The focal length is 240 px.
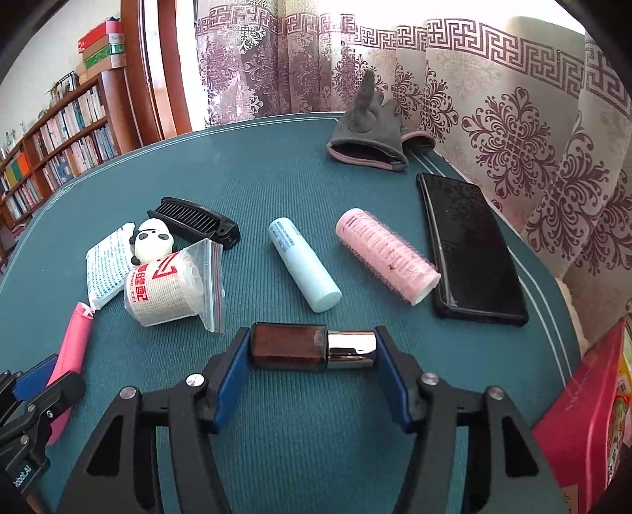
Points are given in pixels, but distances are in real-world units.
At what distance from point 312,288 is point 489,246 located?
0.472 feet

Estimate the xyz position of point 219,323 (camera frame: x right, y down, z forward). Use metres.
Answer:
(-0.051, 0.029, 0.125)

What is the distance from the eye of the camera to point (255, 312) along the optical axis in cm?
13.5

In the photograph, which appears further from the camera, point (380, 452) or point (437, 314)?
point (437, 314)

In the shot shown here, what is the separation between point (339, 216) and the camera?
0.186 metres

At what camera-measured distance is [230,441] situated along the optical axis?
8.9cm

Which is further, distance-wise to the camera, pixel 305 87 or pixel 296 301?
pixel 305 87

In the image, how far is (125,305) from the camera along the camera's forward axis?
10.3cm

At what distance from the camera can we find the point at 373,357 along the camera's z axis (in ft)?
0.338

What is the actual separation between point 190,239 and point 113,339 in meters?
0.096

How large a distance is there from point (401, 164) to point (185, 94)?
240.6cm

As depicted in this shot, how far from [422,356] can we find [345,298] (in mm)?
56

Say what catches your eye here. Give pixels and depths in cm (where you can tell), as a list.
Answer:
- light blue tube (303, 265): 13.5 cm
- gold cap (352, 349): 10.3 cm
- black phone (470, 244): 15.4 cm
- bag (169, 290): 10.8 cm
- red container (585, 411)

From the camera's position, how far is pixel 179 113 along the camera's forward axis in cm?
150.1

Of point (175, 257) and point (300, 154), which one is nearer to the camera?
point (175, 257)

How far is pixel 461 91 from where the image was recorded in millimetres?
189

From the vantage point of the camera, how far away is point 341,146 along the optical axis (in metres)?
0.242

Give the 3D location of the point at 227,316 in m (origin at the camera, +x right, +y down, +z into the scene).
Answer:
(-0.049, 0.027, 0.134)
